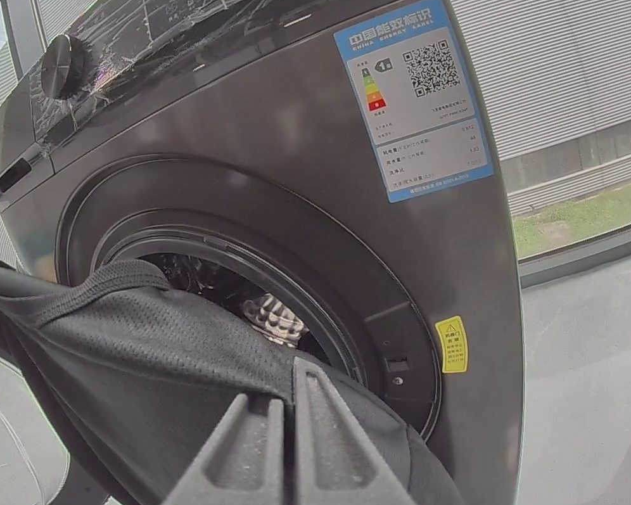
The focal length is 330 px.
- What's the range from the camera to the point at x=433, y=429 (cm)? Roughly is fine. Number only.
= 29
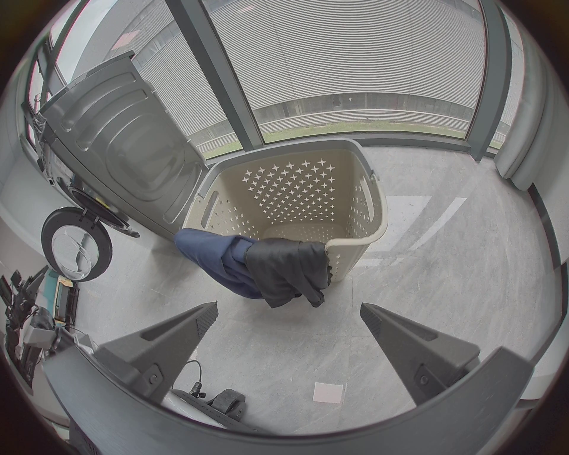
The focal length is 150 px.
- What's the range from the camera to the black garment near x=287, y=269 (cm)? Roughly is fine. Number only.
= 24
